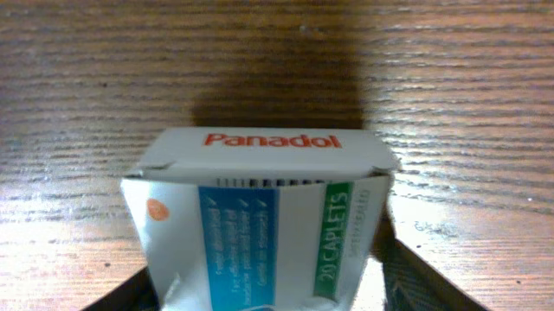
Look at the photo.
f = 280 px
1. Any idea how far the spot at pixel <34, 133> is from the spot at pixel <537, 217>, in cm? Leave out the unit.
15.3
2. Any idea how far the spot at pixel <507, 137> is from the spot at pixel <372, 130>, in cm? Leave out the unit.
3.8
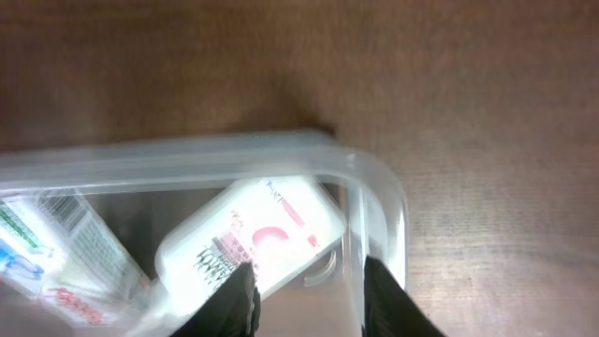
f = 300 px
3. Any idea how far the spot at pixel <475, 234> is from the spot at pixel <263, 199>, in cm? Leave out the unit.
14.3
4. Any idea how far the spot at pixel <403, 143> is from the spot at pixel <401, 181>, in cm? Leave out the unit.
2.4
